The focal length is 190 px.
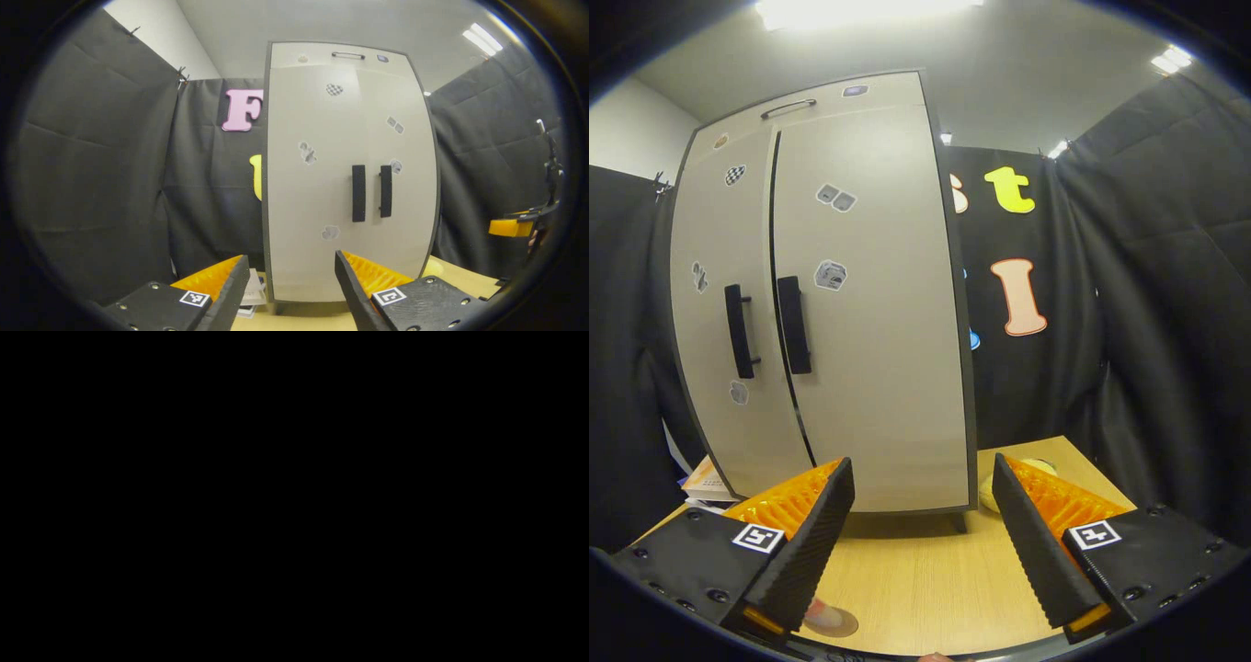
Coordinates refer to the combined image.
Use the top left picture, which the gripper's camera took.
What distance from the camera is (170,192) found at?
859 millimetres

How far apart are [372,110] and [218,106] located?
969 mm

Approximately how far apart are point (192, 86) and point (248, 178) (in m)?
0.859

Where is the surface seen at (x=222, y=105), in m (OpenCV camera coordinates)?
(-0.462, -0.447, 1.073)

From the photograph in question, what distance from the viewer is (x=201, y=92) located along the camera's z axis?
1.058m

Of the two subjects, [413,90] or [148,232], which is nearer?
[413,90]

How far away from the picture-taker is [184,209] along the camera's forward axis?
86.8cm

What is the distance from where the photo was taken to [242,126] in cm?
107.9

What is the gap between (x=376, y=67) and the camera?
49.0cm

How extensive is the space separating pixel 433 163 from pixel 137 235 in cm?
126.4

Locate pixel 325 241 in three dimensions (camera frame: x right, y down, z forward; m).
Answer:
(0.079, 0.219, 0.429)

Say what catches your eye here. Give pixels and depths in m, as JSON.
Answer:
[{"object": "cabinet", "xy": [349, 172], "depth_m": 0.448}]

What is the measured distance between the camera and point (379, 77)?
482 millimetres

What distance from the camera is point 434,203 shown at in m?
0.422

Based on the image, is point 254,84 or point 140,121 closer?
point 140,121

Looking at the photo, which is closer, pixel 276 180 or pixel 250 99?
pixel 276 180

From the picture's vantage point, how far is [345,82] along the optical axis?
1.590 feet

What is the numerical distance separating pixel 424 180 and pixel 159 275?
50.96 inches
